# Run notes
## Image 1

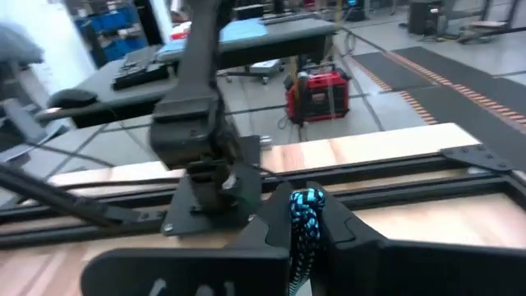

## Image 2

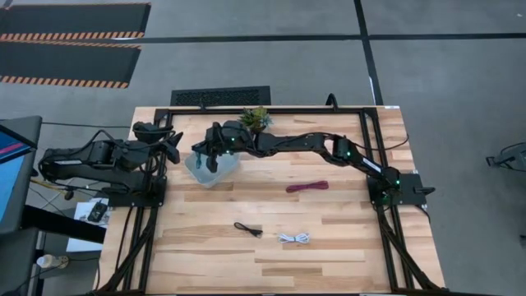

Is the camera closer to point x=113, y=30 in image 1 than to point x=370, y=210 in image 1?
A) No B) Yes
A)
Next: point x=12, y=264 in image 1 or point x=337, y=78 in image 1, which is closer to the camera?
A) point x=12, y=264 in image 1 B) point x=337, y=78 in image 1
A)
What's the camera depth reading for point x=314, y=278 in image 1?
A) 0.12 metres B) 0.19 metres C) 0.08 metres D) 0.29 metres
C)
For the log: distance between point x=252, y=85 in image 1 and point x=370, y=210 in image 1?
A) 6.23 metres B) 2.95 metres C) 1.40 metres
B)
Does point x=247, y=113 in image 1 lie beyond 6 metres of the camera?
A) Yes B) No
B)
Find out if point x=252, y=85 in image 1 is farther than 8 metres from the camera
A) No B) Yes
A)
